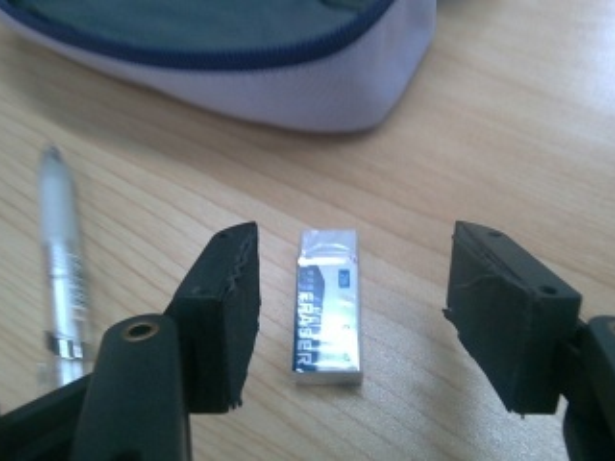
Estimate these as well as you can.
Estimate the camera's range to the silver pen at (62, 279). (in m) roughly 0.127 meters
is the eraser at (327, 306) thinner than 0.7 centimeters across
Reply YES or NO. NO
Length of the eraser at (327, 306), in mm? roughly 44 millimeters
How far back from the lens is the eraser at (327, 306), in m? roughly 0.112 meters
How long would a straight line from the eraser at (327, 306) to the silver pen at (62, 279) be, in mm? roughly 82 millimeters
